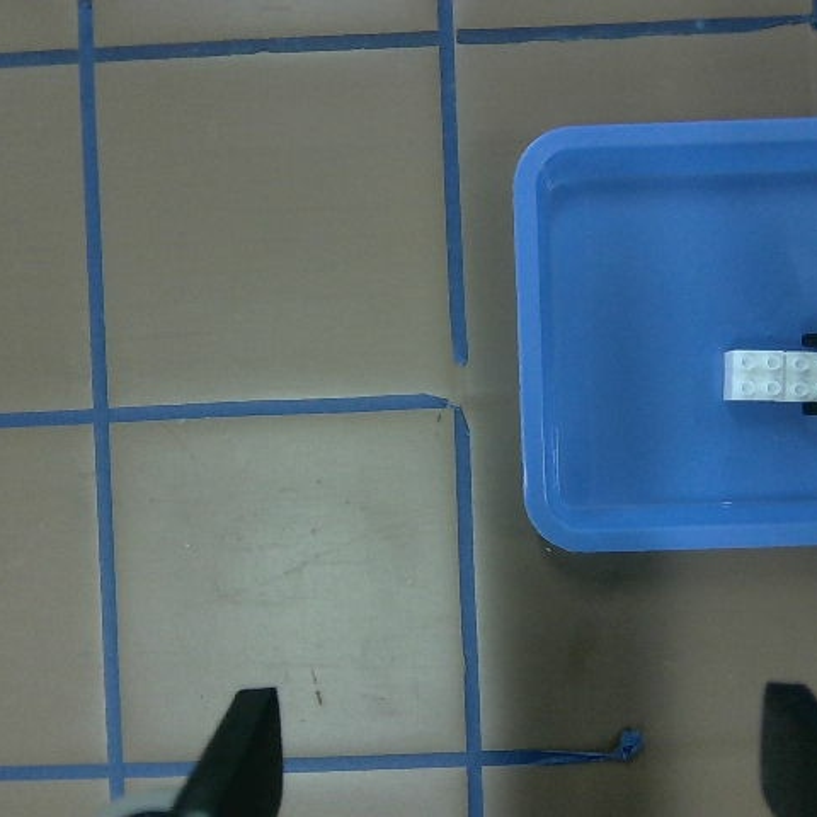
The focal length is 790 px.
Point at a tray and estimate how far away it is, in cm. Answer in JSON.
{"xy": [685, 242], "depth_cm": 52.0}
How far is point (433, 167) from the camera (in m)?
0.525
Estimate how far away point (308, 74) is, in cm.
52.6
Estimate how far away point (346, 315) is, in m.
0.527
